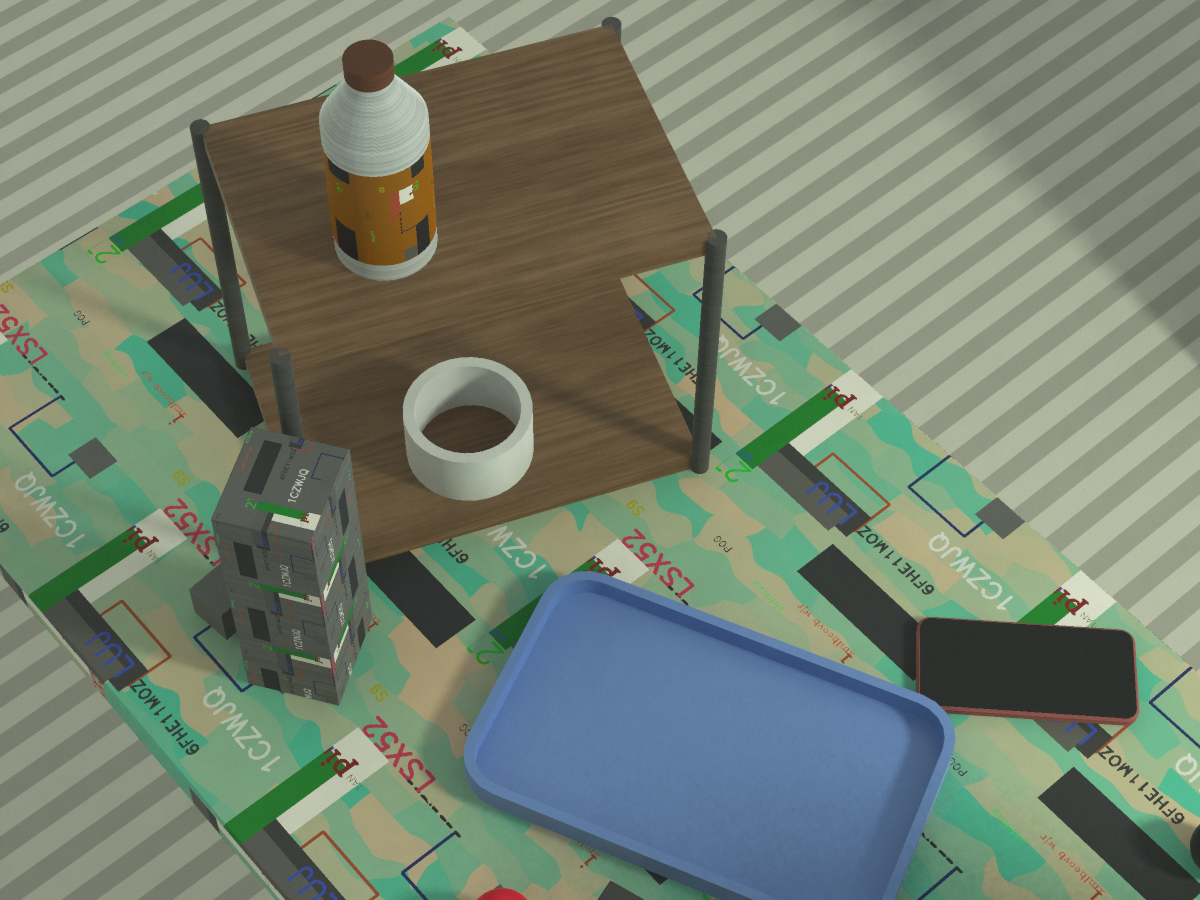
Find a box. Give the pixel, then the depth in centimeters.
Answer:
[294, 564], 150.3 centimeters

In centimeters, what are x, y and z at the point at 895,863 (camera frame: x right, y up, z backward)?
(19.4, -27.1, -158.0)

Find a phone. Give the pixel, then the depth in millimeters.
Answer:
(1028,670), 1657 millimeters

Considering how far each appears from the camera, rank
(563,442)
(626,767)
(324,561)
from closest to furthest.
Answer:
(324,561) → (626,767) → (563,442)

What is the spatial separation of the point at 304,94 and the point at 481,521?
1353 millimetres

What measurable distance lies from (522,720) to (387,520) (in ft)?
0.599

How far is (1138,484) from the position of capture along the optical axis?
2.636 m

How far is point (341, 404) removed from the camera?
1771 millimetres

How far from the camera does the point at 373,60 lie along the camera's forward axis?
1.405 meters

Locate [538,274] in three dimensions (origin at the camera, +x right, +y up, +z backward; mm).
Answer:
(-39, 111, -1528)

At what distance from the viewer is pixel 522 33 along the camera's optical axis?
301.4 cm

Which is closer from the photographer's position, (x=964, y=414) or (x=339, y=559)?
(x=339, y=559)

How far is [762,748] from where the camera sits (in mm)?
1627

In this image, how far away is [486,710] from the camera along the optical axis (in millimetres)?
1623

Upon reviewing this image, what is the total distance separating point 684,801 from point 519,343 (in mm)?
390

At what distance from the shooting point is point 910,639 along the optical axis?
168.0 cm

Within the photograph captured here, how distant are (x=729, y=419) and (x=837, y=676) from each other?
23.5 centimetres

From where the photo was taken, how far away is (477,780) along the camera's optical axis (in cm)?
159.3

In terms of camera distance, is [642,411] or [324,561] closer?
[324,561]
